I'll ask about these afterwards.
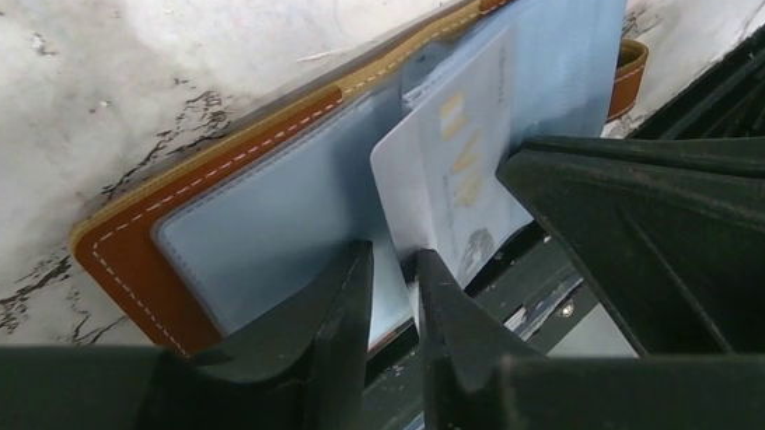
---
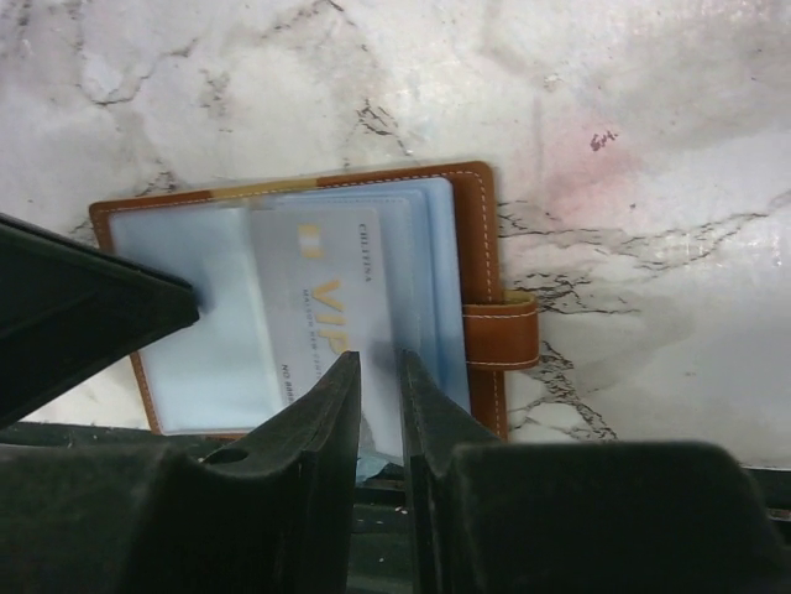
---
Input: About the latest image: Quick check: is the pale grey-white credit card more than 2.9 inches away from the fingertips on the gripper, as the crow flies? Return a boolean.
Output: False
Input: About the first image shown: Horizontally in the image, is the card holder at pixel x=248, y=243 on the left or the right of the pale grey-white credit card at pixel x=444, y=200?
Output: left
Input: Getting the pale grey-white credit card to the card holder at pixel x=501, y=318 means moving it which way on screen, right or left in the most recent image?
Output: right
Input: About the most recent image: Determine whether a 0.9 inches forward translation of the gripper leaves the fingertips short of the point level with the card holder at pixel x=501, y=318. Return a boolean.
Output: False
